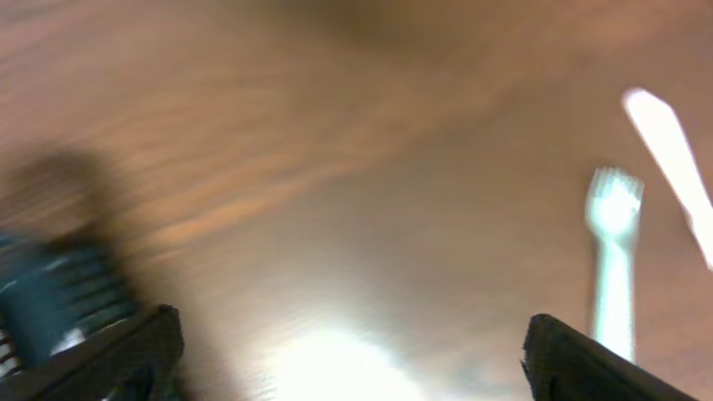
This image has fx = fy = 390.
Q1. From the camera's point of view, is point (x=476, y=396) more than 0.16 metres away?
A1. Yep

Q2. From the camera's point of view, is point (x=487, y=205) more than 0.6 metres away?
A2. Nope

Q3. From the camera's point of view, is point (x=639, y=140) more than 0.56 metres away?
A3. Nope

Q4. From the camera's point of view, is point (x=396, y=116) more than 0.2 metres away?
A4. Yep

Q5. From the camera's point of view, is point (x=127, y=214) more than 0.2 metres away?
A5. Yep

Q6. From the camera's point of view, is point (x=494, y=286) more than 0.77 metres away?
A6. Nope

